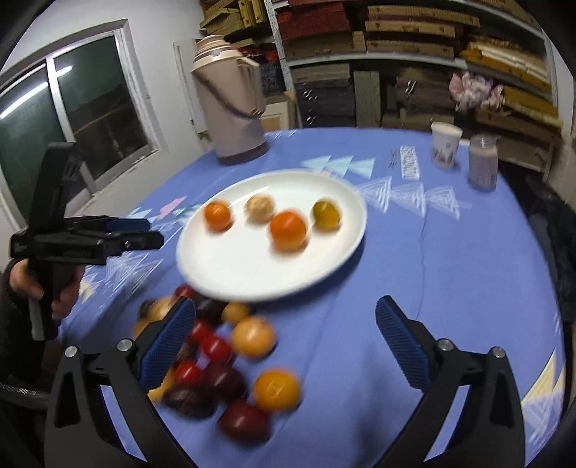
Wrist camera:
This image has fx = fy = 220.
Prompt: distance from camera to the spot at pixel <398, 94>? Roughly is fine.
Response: 97 cm

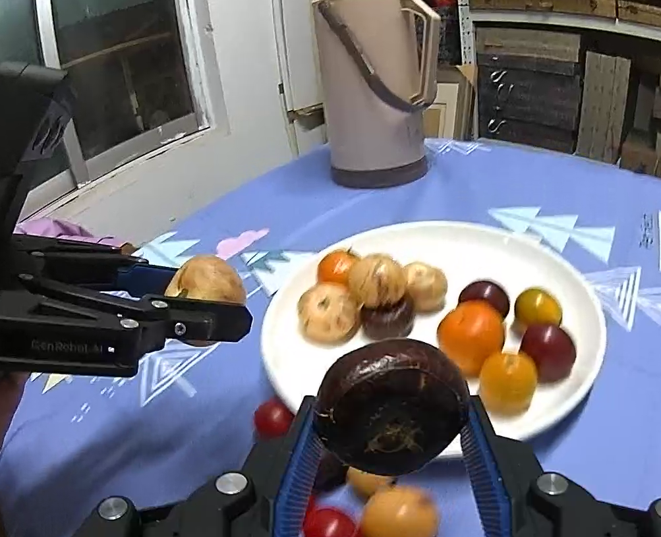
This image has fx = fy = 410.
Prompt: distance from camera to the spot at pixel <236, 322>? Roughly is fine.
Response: 18 cm

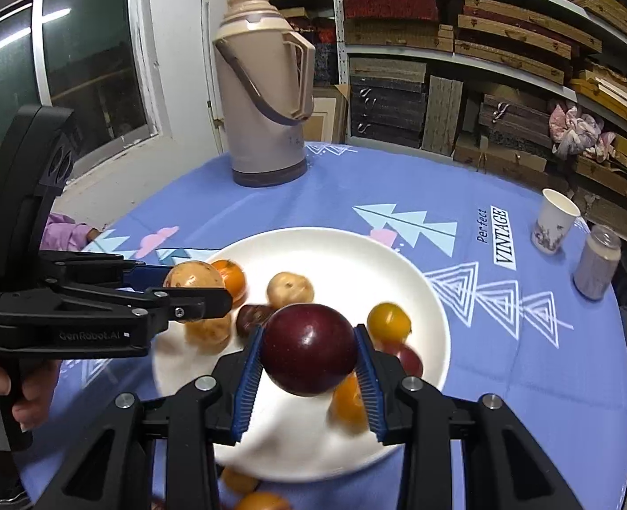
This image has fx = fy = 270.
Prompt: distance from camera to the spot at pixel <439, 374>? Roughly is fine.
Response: 17 cm

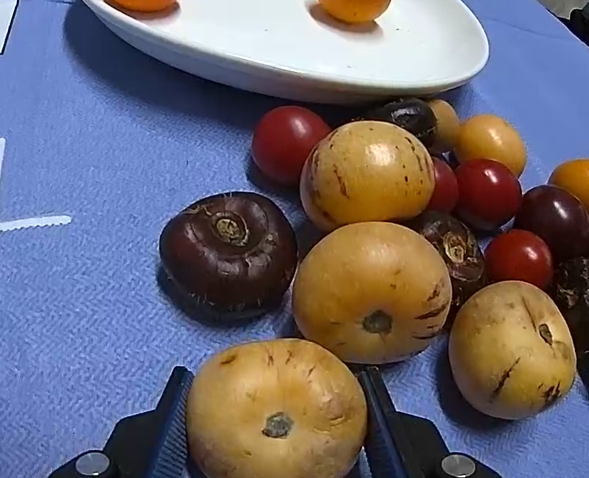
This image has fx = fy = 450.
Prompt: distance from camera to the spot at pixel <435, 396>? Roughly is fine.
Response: 14 cm

